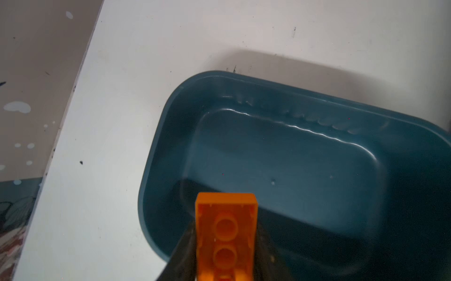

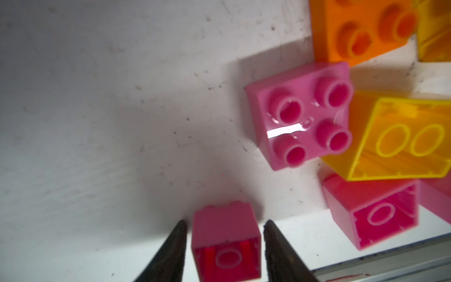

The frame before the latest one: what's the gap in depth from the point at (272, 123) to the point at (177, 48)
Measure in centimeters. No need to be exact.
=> roughly 3 centimeters
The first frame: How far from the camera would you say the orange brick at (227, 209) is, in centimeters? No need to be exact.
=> roughly 8 centimeters
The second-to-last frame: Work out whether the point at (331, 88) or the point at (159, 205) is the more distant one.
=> the point at (331, 88)
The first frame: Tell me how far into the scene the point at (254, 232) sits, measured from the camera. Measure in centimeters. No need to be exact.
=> roughly 8 centimeters
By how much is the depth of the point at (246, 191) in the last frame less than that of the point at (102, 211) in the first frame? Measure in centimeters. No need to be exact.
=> 13 centimeters
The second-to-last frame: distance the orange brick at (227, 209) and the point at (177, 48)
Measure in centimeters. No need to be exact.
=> roughly 22 centimeters
